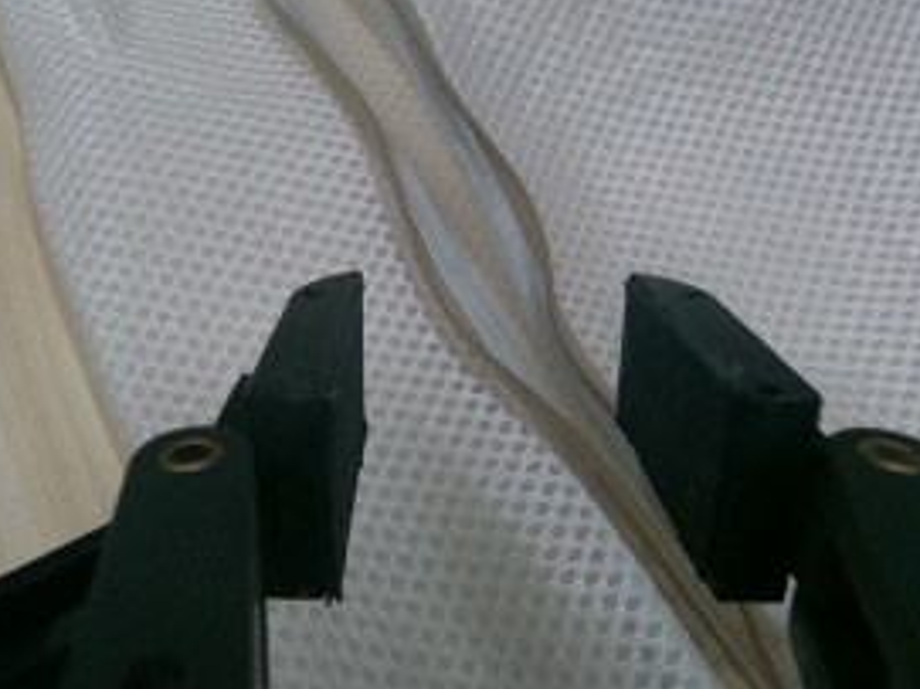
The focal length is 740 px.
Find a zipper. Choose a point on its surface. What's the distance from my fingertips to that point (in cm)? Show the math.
Where the fingertips would meet: at (488, 327), depth ≈ 11.2 cm
Zipper: at (337, 1), depth ≈ 19.4 cm
Forward = object depth − fingertip depth = 19.4 − 11.2 = 8.2 cm
Right of the fingertips ≈ -3.3 cm
Down from the fingertips ≈ -8.1 cm
Distance = √(forward² + right² + down²) = √(8.2² + (-3.3)² + (-8.1)²) = 12.0 cm
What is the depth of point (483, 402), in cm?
15.0
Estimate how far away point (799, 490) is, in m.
0.072
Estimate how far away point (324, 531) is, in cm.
7.6
